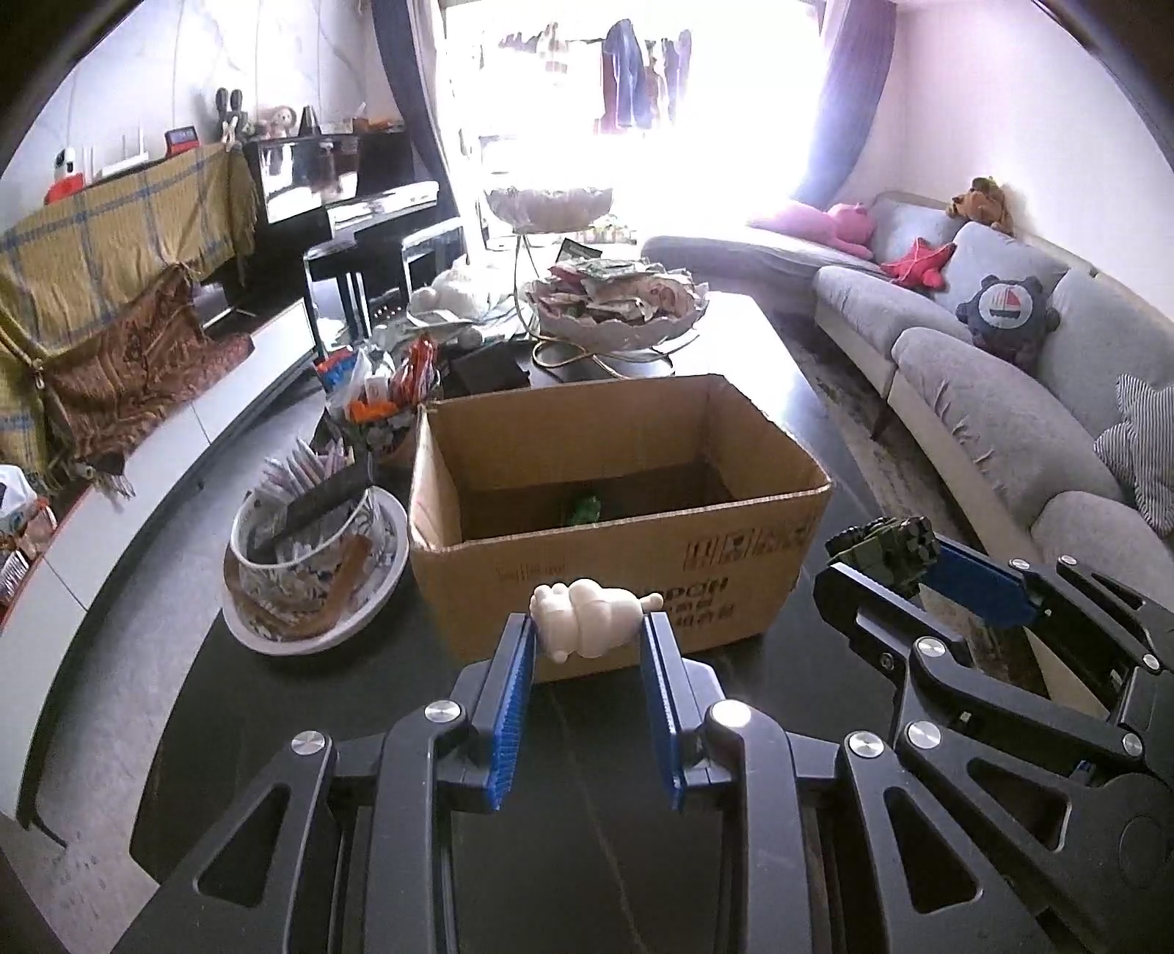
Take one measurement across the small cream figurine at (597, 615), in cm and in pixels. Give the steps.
Actual span ≈ 2.0 cm
Endpoints: (592, 580), (603, 655)
Span in pixels = √((603 − 592)² + (655 − 580)²) = 76 px
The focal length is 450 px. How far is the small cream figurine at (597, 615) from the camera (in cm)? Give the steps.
Distance = focal length × actual span ÷ span in pixels = 450 × 2.0 ÷ 76 = 11.8 cm
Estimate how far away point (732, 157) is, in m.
2.378
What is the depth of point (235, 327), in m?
1.165
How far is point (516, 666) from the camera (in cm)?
10.0
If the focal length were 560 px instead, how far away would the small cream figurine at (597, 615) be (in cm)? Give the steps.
Distance = focal length × actual span ÷ span in pixels = 560 × 2.0 ÷ 76 = 14.7 cm
